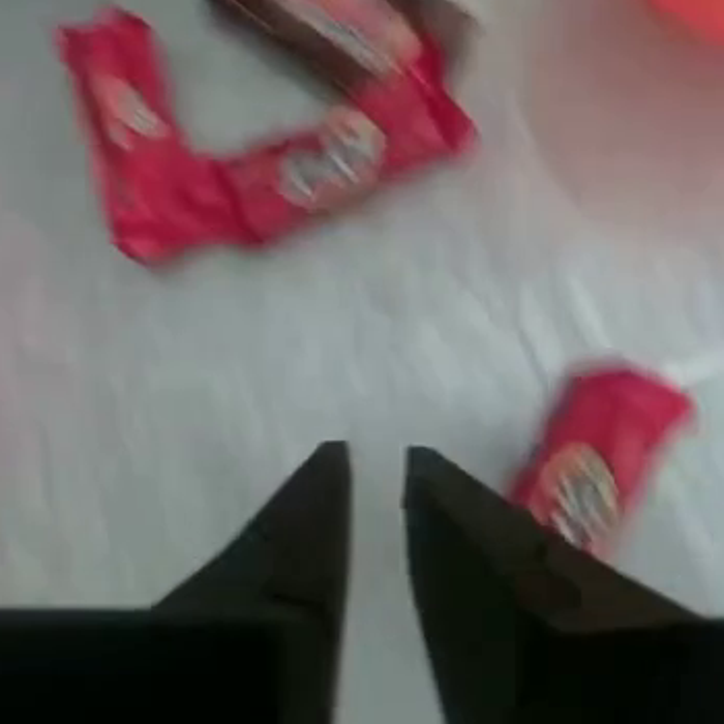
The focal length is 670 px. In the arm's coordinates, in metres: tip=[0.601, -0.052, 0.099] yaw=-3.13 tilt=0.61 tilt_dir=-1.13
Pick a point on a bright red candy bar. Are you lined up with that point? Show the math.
Bright red candy bar: pixel (621, 410)
Spot straight below the gripper: (441, 473)
Error right in the picture: about 0.049 m
Error up in the picture: about 0.016 m
Picture right, in the arm's axes = (cos(yaw), sin(yaw)) = (cos(-3.13), sin(-3.13)) = (-1.000, -0.012)
Picture up, in the arm's axes = (-sin(yaw), cos(yaw)) = (0.012, -1.000)
Move = error right * picture right + error up * picture up = 0.049 * (-1.000, -0.012) + 0.016 * (0.012, -1.000) = (-0.049, -0.017) m
Goal = tip + move = (0.601, -0.052) + (-0.049, -0.017) = (0.552, -0.069) m
Length of the move = sqrt((-0.049)^2 + (-0.017)^2) = 0.052 m
Lined up (within 0.02 m)? 0.052 >= 0.02, so no
